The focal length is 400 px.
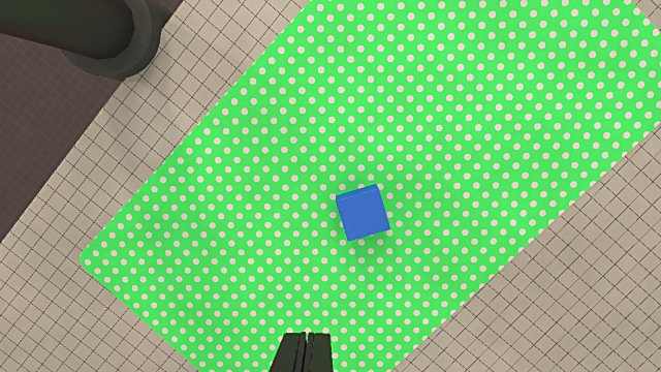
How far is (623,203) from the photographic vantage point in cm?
38.4

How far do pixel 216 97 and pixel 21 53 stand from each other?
1192 mm

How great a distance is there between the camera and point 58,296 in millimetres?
410

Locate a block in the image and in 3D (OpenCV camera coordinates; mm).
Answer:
[363, 212], at (29, 24, 357)

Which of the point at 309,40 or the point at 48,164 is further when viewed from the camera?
the point at 48,164

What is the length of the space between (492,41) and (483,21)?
0.020 metres

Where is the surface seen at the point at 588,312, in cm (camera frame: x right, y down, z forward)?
(25.9, 12.7, 40.0)

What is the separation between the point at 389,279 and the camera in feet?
1.308

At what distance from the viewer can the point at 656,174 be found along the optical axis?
38.0cm

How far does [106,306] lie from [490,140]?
0.419 meters

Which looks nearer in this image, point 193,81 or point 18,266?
point 193,81

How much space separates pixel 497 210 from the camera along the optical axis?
387 millimetres

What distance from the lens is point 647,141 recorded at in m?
0.376

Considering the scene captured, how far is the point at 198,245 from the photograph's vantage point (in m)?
0.399

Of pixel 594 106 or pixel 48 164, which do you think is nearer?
pixel 594 106

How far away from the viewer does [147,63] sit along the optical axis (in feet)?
1.223

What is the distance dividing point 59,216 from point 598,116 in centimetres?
53.2

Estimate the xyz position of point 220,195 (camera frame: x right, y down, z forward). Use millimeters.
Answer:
(-108, 10, 391)
